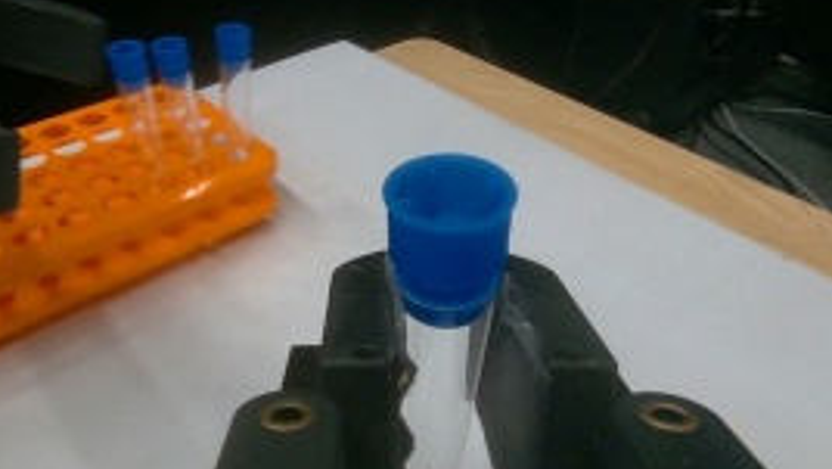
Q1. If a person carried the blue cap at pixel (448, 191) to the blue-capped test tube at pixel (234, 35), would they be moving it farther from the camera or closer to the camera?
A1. farther

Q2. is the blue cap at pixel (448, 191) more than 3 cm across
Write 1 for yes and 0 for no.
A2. 0

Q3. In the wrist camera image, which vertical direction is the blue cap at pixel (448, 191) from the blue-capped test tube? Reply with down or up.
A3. down

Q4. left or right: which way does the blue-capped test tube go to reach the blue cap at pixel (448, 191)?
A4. right

